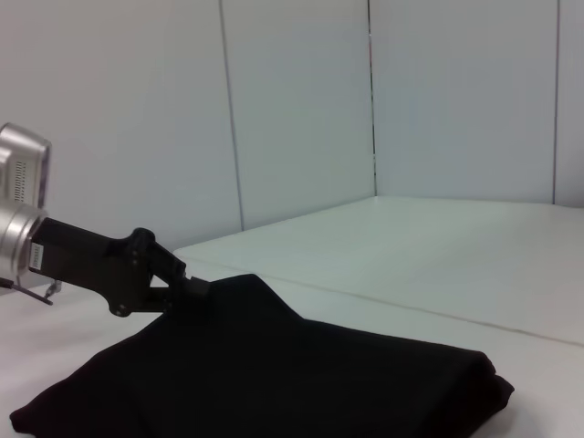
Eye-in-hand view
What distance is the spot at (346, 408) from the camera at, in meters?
I'd say 0.375 meters.
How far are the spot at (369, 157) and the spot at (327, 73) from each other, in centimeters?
22.6 centimeters or so.
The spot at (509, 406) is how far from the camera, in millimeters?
About 374 millimeters.
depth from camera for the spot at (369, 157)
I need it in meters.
1.284 meters, roughly.
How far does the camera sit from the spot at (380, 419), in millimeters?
Its depth is about 357 millimeters.
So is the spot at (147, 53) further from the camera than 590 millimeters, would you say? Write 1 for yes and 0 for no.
1
